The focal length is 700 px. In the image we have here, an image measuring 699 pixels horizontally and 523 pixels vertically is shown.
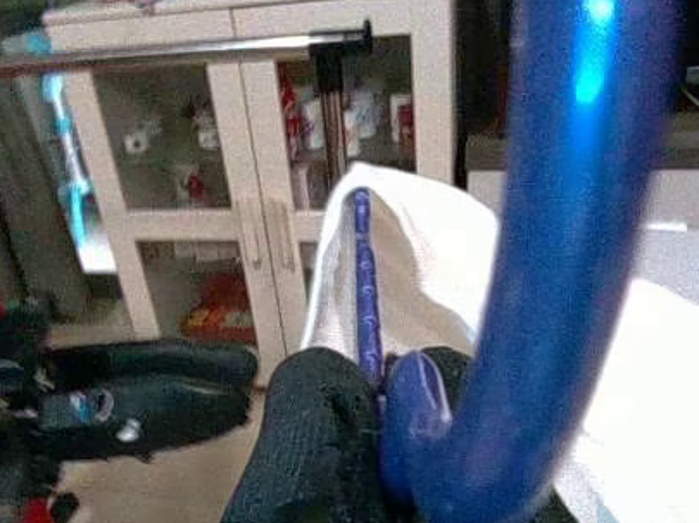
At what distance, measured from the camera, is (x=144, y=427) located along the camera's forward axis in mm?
230

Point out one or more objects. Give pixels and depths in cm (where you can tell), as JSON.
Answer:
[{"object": "blue hook", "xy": [553, 209], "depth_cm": 5.5}, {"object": "silver rack rail", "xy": [87, 57]}]

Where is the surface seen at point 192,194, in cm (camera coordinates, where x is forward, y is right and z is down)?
(125.4, -28.5, -11.8)

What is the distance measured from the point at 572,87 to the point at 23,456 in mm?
228

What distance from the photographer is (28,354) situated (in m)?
0.24

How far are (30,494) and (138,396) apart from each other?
5.0cm

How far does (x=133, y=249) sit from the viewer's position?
127.6cm

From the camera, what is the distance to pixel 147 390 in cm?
23.1

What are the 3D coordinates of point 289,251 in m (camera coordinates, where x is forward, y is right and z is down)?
(1.176, -0.104, -0.015)

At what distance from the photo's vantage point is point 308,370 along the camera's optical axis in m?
0.09

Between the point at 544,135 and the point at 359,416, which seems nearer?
the point at 544,135

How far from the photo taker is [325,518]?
0.199 ft

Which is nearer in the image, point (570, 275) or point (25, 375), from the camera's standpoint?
point (570, 275)

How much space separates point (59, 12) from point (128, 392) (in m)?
1.03

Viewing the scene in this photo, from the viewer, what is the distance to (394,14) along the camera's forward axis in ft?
3.21

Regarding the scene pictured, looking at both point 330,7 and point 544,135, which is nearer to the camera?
point 544,135

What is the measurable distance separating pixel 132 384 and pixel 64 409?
0.077 feet

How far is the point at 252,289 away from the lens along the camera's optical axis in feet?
4.04
